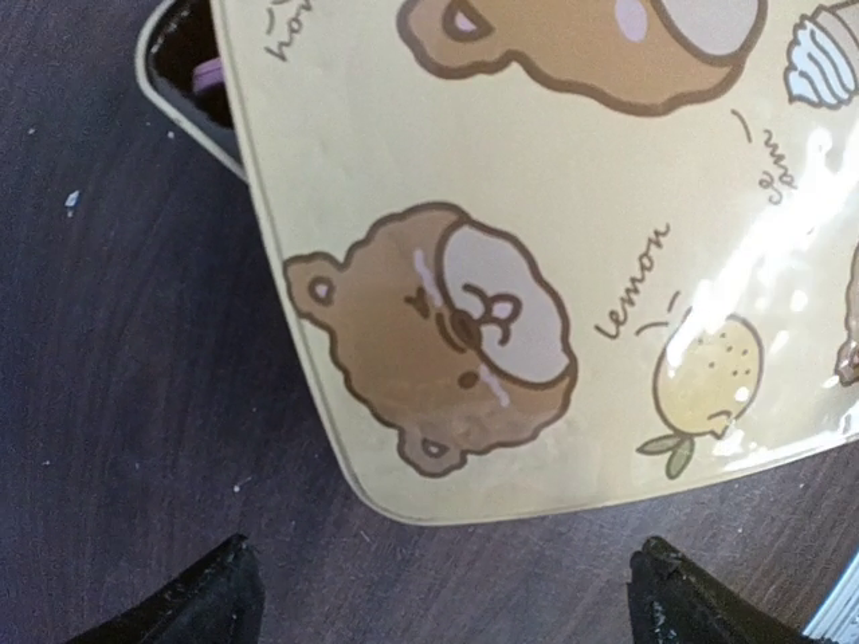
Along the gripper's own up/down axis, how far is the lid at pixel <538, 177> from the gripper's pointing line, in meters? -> up by 0.081 m
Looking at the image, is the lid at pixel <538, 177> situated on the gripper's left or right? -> right
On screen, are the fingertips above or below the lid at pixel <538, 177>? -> below
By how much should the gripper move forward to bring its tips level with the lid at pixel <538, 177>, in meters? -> roughly 0.025 m
